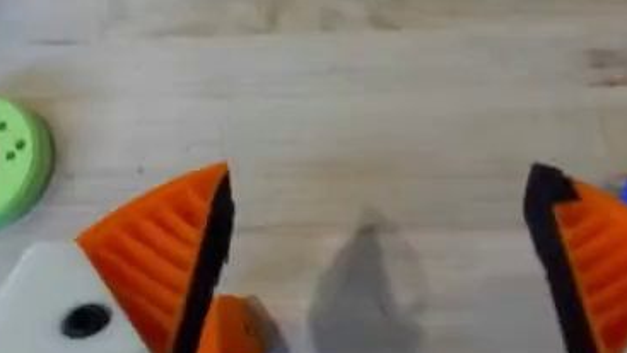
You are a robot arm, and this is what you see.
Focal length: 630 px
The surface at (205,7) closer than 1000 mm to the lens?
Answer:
yes
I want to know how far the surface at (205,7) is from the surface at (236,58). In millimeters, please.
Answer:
45 mm
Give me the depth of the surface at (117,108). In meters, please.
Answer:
0.423 m
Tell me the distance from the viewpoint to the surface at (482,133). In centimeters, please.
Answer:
38.0 cm
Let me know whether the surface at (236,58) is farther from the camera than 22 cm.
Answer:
yes
